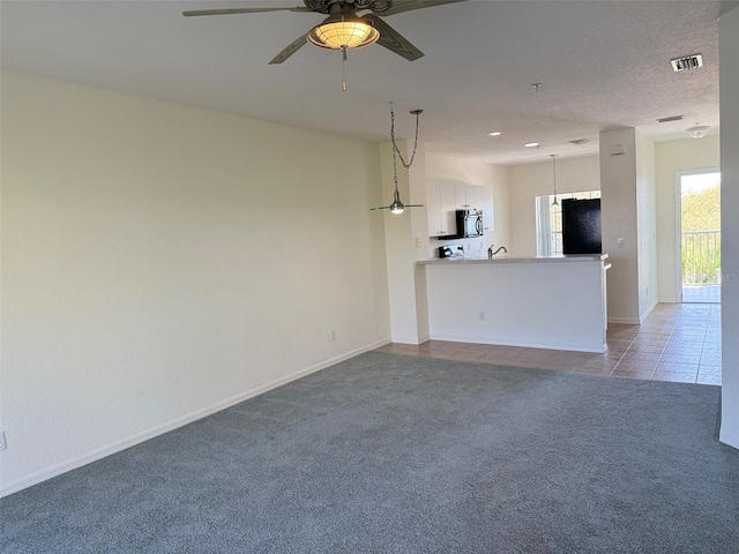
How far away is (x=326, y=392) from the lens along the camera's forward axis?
4.36 meters

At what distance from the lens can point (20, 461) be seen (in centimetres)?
295

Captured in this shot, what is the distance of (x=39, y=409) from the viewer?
3.03 meters

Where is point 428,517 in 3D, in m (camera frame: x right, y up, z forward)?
(0.29, -1.18, 2.38)

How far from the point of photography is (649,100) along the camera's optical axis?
4590 millimetres

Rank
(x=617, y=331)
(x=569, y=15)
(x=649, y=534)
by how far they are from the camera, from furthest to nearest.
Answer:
(x=617, y=331)
(x=569, y=15)
(x=649, y=534)

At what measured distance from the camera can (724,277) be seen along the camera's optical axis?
2.89 m

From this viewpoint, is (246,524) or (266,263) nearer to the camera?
(246,524)

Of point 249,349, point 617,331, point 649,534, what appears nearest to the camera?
point 649,534

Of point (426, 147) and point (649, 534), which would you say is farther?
point (426, 147)

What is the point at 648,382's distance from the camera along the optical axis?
13.4 ft

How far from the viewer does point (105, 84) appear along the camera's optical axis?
3.28 meters

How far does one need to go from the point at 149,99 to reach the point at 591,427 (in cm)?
394

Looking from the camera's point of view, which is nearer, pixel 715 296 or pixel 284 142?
pixel 284 142

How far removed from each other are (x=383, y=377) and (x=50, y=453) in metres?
2.71

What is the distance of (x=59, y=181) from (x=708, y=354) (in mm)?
5742

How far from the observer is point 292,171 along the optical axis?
4887 millimetres

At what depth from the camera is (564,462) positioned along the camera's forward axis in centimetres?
284

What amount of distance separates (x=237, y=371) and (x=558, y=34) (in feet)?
11.5

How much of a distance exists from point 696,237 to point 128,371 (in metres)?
8.17

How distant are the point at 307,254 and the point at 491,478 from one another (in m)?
3.01

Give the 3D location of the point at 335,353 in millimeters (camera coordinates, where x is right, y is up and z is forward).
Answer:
(-377, -849, 5383)

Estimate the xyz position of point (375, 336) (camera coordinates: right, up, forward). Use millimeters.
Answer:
(78, -734, 6008)
